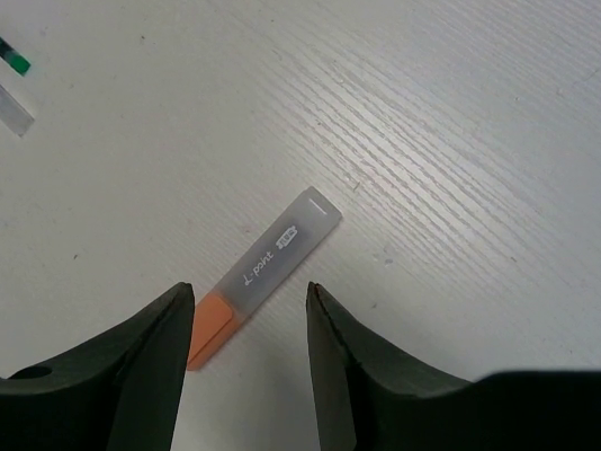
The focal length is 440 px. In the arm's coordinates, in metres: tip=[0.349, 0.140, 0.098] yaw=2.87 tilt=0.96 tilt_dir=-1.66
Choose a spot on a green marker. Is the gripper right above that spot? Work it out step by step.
Green marker: at (16, 61)
Spot straight below the gripper: (295, 285)
Gap right in the image ≈ -0.176 m
Gap up in the image ≈ 0.135 m
Image right, in the arm's axes = (cos(yaw), sin(yaw)) = (cos(2.87), sin(2.87)) = (-0.963, 0.268)
Image up, in the arm's axes = (-sin(yaw), cos(yaw)) = (-0.268, -0.963)
Move = gap right * image right + gap up * image up = -0.176 * (-0.963, 0.268) + 0.135 * (-0.268, -0.963) = (0.133, -0.177) m
Target = tip + move = (0.349, 0.140) + (0.133, -0.177) = (0.482, -0.037) m
Distance to move = sqrt(0.133^2 + (-0.177)^2) = 0.221 m
Lined up (within 0.02 m)? 0.221 >= 0.02, so no
